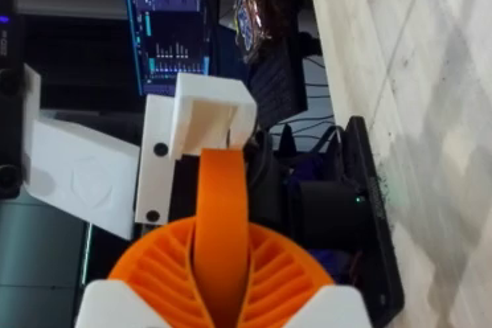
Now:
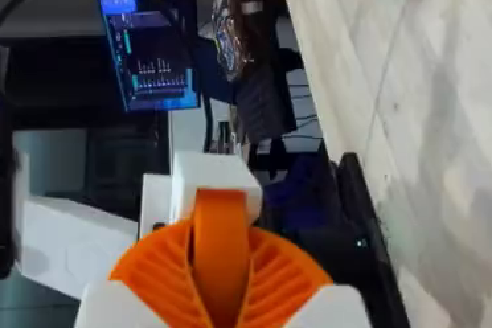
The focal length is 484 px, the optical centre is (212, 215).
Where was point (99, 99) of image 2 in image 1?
[115, 83]
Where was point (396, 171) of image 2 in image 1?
[400, 128]
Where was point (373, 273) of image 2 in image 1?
[369, 227]
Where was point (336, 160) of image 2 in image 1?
[343, 125]
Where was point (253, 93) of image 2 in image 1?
[268, 74]
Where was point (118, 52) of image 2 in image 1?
[138, 33]
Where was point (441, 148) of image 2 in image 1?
[445, 97]
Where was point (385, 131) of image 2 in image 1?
[393, 90]
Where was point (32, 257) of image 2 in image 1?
[40, 178]
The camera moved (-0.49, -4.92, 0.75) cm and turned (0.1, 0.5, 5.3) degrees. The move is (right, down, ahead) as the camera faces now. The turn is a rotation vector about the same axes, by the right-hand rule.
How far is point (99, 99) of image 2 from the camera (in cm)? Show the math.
Same point in image 1: (115, 83)
Lens distortion: small
With the camera's turn undone = (115, 83) rotated by (-0.1, -0.5, -5.3) degrees = (99, 93)
Disparity in y = 93 - 99 = -6 px, too small to triangulate
Estimated depth: about 391.9 cm
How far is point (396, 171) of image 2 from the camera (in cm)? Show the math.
Same point in image 1: (400, 128)
Lens distortion: small
With the camera's turn undone = (400, 128) rotated by (-0.1, -0.5, -5.3) degrees = (386, 112)
Disparity in y = 112 - 171 = -59 px
Pixels from centre = 112 - 215 = -103 px
Depth = (focal length * move down - pixels from centre * move ahead) / disparity = (484 * (-4.92) - (-103) * 0.75) / (-59) = (-2381.28 - (-77.25)) / (-59) = -2304.03 / (-59) = 39.1 cm
